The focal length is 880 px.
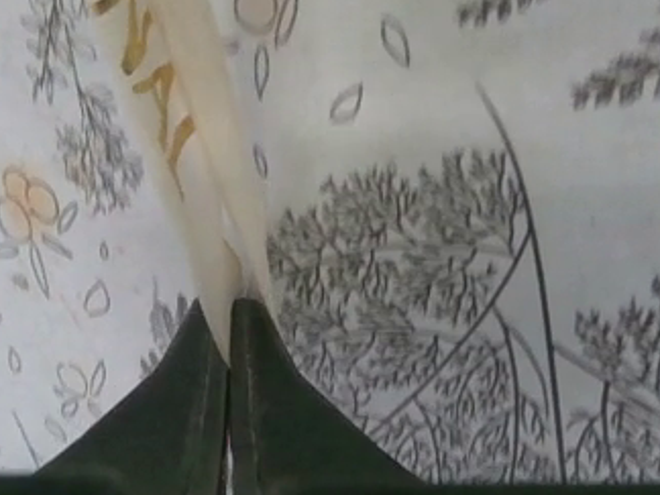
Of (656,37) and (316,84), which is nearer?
(656,37)

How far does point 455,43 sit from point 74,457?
0.070 metres

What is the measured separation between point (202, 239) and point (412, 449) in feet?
0.163

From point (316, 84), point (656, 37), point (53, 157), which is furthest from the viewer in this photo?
point (53, 157)

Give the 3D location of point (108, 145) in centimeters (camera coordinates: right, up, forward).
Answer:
(-3.8, 1.8, 14.8)

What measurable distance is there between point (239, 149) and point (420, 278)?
34 mm

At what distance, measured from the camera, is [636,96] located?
4.29 inches

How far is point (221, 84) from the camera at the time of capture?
130 millimetres

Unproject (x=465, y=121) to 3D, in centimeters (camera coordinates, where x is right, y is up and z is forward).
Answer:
(1.8, 1.7, 11.9)

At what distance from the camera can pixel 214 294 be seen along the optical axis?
14.0 centimetres

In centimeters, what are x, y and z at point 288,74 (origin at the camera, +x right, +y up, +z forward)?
(-0.6, 2.5, 12.7)

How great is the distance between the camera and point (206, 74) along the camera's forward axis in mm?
129

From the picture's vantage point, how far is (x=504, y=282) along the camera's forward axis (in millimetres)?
129

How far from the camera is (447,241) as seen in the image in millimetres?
129

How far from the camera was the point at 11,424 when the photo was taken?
0.648 ft

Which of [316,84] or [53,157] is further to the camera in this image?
[53,157]

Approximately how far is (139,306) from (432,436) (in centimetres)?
5.8

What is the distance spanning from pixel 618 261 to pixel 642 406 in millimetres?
23

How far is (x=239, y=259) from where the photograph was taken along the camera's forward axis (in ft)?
0.475

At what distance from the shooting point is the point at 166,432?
8.7cm

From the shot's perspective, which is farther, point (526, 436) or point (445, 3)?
point (526, 436)

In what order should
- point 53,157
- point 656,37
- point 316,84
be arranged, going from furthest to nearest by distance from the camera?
point 53,157, point 316,84, point 656,37
